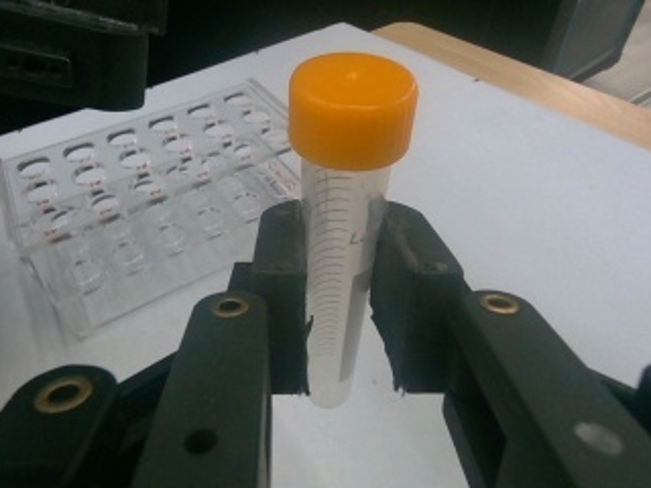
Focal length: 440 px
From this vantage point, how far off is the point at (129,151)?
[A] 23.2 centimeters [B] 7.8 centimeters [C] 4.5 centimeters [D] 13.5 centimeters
[A]
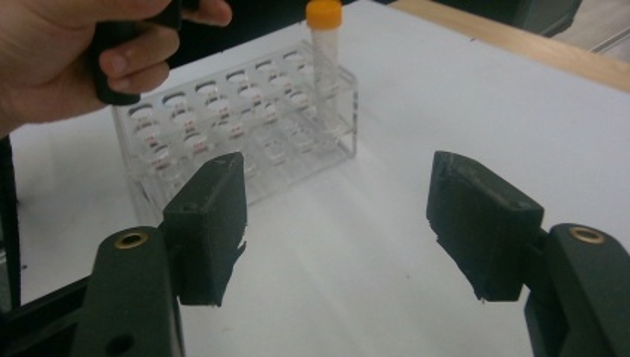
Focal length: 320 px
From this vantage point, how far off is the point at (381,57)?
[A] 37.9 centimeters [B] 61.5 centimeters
[A]
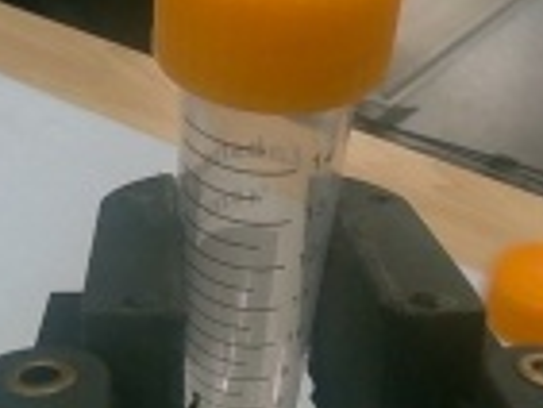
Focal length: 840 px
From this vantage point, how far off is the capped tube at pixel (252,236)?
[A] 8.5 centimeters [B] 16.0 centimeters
[A]
